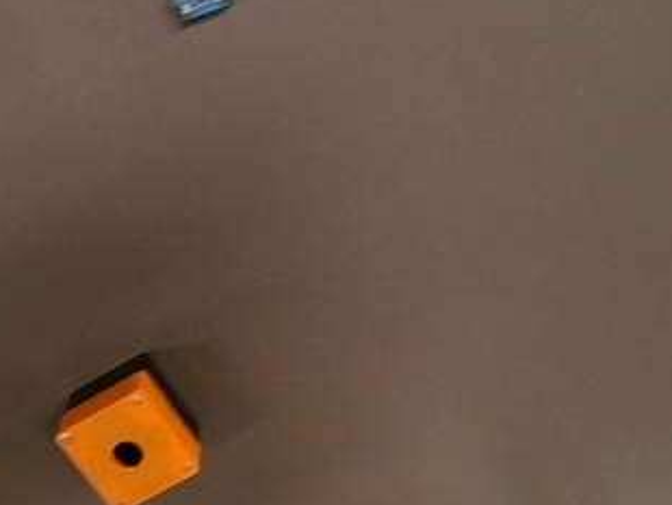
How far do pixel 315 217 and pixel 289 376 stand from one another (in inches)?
4.99

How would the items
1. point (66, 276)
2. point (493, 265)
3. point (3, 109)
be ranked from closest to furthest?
point (3, 109) < point (66, 276) < point (493, 265)

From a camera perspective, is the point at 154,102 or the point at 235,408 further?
the point at 235,408

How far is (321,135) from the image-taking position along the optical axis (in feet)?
1.906

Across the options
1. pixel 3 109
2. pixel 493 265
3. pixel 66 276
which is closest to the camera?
pixel 3 109

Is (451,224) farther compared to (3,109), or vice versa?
(451,224)

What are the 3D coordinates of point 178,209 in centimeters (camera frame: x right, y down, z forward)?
(-11.1, -3.0, 58.5)

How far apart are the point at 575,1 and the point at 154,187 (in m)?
0.301

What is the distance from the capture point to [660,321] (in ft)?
2.169

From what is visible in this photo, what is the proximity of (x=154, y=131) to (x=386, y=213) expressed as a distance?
17.2cm

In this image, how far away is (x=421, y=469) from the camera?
2.236 feet

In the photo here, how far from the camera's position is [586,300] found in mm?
648

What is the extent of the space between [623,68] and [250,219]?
10.55 inches

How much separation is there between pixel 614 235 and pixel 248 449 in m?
0.316

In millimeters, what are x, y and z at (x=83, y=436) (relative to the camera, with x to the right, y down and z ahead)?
(-177, 129, 565)

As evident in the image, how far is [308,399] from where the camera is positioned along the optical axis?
64.8 cm

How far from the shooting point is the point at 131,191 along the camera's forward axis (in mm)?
576

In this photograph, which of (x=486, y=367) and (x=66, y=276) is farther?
(x=486, y=367)

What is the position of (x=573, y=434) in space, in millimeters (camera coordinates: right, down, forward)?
(186, 145, 686)

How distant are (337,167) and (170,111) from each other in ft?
0.395

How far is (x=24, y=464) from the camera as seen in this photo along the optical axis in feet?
2.084

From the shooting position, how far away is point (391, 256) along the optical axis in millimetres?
617

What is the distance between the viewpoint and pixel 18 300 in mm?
591
